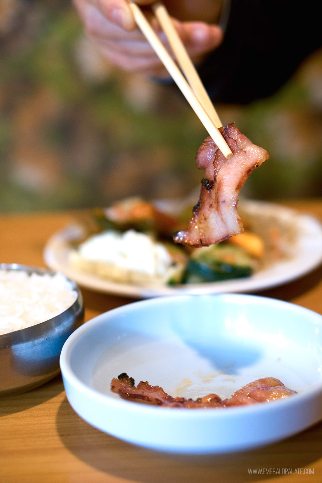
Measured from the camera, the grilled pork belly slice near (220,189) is 38.3 cm away.
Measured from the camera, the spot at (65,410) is 38.0 cm away.
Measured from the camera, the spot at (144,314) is 41.3 cm away.
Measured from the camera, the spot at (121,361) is 39.3 cm away.
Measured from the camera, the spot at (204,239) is 39.1 cm away.
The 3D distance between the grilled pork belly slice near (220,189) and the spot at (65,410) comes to 15.4 cm.
